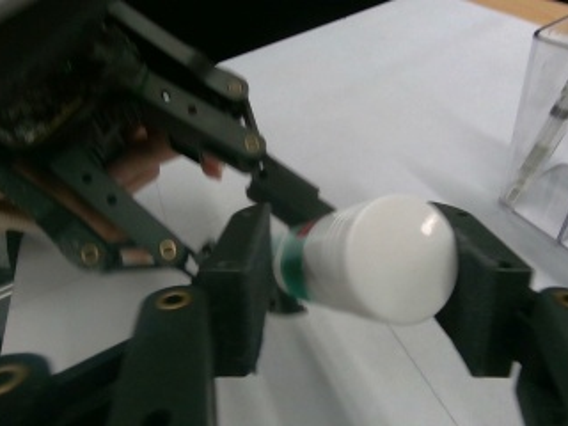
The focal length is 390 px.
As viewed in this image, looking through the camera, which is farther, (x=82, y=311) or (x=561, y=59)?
(x=82, y=311)

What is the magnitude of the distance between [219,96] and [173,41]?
0.02m

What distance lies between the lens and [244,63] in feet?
1.44

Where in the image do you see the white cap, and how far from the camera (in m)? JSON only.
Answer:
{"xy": [373, 258], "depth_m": 0.073}

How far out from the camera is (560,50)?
0.472 feet

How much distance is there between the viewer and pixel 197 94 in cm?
14.1

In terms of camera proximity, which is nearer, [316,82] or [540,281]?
[540,281]

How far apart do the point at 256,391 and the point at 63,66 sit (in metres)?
0.15

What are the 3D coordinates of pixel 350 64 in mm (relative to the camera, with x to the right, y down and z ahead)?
(68, -150, 385)

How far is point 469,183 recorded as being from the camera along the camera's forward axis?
239mm

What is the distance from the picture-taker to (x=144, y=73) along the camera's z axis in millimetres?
131

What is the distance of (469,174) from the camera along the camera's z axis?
0.24 meters

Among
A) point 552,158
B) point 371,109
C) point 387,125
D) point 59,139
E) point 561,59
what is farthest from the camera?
point 371,109

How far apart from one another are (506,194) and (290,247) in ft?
0.54

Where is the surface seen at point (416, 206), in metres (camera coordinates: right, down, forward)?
(0.027, -0.001, 0.077)

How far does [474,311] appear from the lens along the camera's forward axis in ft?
0.23

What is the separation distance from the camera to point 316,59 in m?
0.41

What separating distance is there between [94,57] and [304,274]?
0.10 metres
